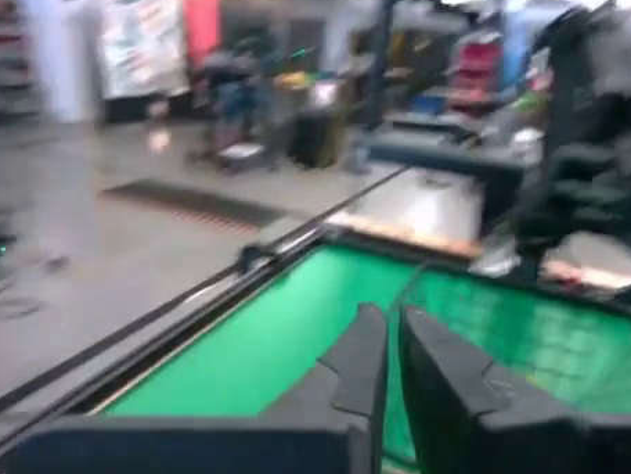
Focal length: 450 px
**Question:** Does the point at column 82, row 355 sit beyond the 4 m mark from the camera?
**Answer:** no

**Question:** Do you think the point at column 555, row 214 or the point at column 36, row 219 is closer to the camera?
**Answer:** point at column 555, row 214

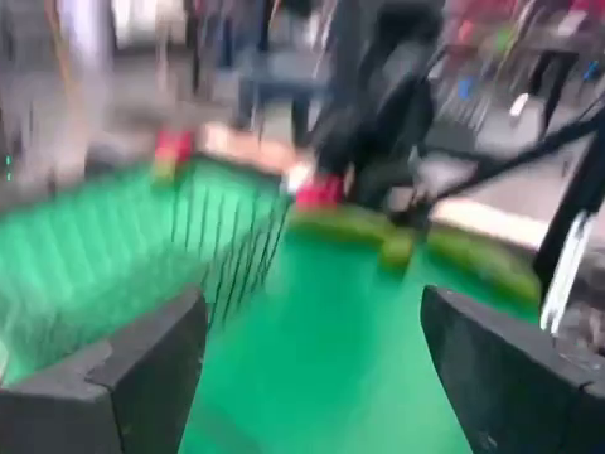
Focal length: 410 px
**Question:** Does the point at column 13, row 179 sit beyond the 1 m mark from the camera?
**Answer:** yes

**Question:** Do you think the point at column 233, row 344 or the point at column 213, row 233 is closer to the camera?
**Answer:** point at column 233, row 344

